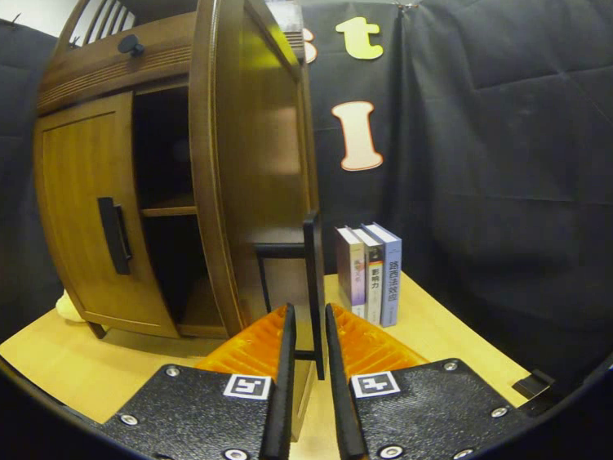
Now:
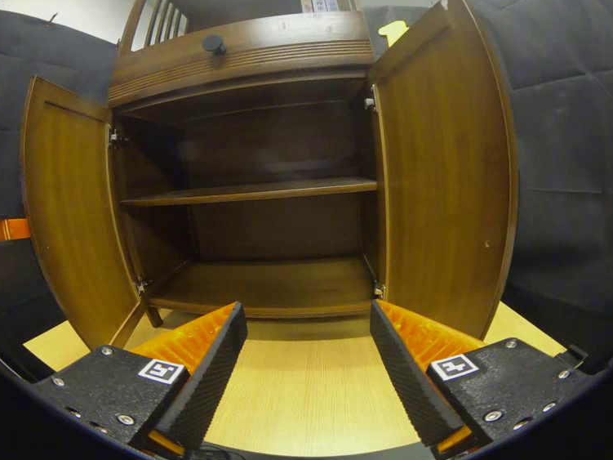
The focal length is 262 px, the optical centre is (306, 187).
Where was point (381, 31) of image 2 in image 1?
[338, 28]
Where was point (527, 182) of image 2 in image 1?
[488, 189]
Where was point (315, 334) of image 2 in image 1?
hidden
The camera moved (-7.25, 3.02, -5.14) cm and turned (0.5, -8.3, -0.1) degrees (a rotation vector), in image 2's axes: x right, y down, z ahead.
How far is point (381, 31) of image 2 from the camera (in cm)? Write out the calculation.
Match in image 1: (338, 28)
Lens distortion: too large to triangulate
Depth by eye ≈ 112.7 cm
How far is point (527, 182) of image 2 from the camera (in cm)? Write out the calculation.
Match in image 1: (488, 189)
Lens distortion: too large to triangulate
Depth by eye ≈ 64.3 cm
